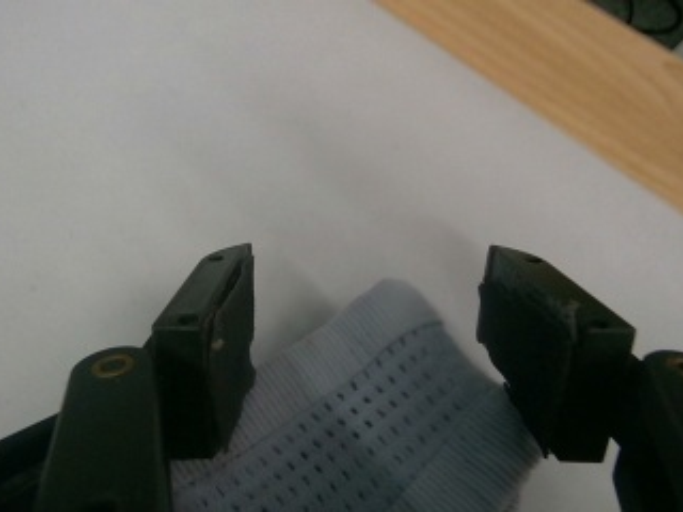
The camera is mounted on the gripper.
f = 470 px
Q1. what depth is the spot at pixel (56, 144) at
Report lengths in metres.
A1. 0.137 metres

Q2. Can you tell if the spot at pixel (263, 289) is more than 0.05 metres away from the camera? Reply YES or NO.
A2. YES

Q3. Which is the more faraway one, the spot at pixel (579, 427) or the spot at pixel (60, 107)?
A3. The spot at pixel (60, 107)

